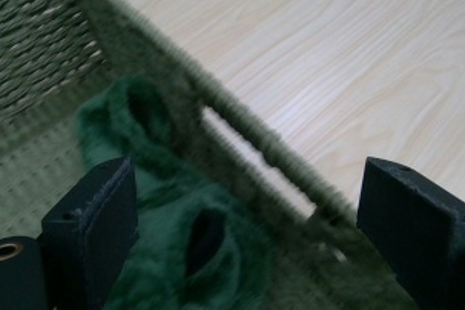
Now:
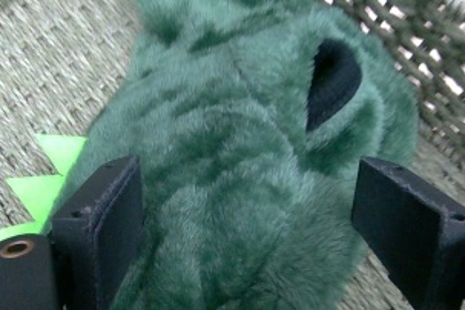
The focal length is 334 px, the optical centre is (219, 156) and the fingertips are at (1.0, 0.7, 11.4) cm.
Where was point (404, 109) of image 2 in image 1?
[259, 252]
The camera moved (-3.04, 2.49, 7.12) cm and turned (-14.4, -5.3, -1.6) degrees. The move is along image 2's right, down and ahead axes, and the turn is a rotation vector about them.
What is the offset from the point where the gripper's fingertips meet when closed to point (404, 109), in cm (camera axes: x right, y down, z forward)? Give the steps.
Match in image 1: (259, 252)
Lens distortion: small
With the camera's turn undone = (259, 252) rotated by (14.4, 5.3, 1.6) degrees = (287, 168)
Parallax in x = 287 - 404 = -117 px
Pixels from centre = 287 - 219 = 68 px
Depth = (focal length * move right - pixels from centre * move ahead) / parallax = (334 * (-3.04) - 68 * 7.12) / (-117) = (-1015.36 - 484.16) / (-117) = -1499.52 / (-117) = 12.8 cm
Right of the camera = (x - centre x) * depth / focal length = (404 - 219) * 12.8 / 334 = 7.1 cm
Down from the camera = (y - centre y) * depth / focal length = (109 - 156) * 12.8 / 334 = -1.8 cm
From the fingertips = (right, down, depth) - fingertips = (7.1, -1.8, 12.8) - (1.0, 0.7, 11.4) = (6.1, -2.5, 1.4) cm
Between the fingers? no
